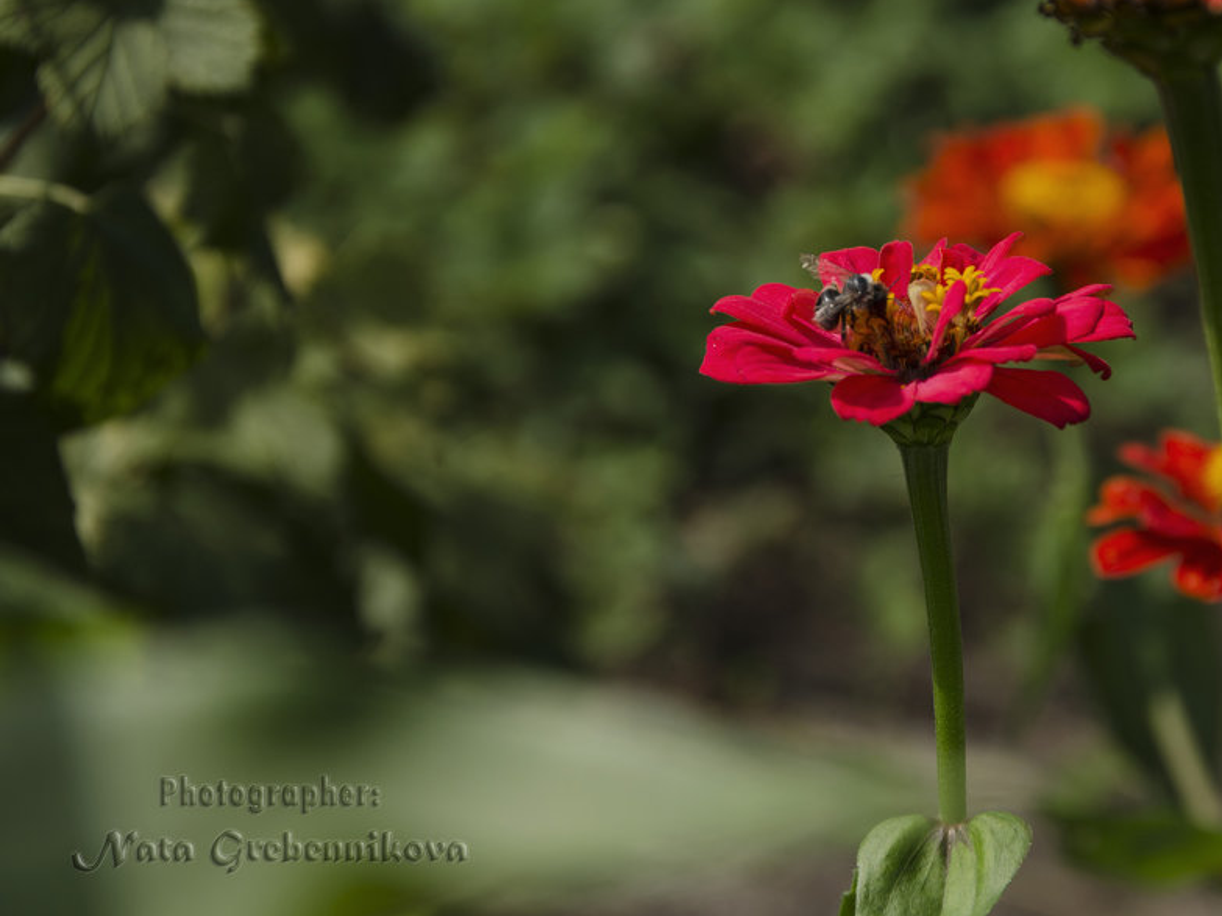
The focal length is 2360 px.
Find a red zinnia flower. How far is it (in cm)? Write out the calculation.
Pixel: (916, 331)
Edges: (714, 331), (1130, 331)
Size in the image = 1130 - 714 = 416 px
True size ≈ 4.9 cm
Distance from the camera = focal length * true size / size in the image = 2360 * 4.9 / 416 = 27.8 cm
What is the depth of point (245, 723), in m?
0.19
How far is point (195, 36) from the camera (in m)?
0.33
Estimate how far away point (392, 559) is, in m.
0.45
